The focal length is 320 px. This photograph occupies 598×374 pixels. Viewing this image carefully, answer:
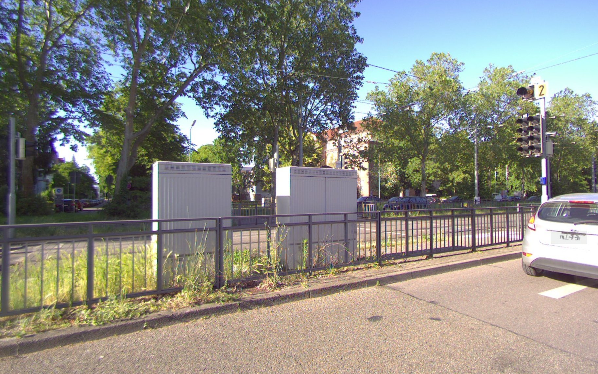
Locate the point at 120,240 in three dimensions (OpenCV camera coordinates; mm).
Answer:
(-5090, 1469, 9317)

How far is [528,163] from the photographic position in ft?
176

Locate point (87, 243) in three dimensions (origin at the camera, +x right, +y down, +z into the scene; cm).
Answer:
(-572, 147, 883)

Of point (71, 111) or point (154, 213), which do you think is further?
point (71, 111)

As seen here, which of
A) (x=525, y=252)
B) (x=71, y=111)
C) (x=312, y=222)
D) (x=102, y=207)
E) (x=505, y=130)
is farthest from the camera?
(x=505, y=130)

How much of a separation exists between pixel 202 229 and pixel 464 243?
581cm

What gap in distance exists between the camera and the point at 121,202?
18284 mm

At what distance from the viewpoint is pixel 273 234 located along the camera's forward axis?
537 cm

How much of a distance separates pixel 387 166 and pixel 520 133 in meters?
48.2

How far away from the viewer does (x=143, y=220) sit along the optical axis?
3.87m

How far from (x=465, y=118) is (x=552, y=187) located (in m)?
20.3

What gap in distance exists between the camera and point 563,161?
189ft

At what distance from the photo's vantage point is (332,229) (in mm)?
5587

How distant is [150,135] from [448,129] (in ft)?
119

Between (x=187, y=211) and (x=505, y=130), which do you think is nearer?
(x=187, y=211)

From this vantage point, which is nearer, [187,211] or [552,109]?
[187,211]

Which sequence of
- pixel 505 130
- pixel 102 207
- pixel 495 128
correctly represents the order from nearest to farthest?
pixel 102 207
pixel 505 130
pixel 495 128

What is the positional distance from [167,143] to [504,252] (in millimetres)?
37870

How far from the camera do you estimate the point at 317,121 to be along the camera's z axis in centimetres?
2758

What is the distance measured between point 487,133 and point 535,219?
49.1m

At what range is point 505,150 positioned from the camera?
1654 inches

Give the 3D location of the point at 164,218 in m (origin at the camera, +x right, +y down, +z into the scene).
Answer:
(-1.63, 0.37, 3.95)

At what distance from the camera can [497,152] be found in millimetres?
43012
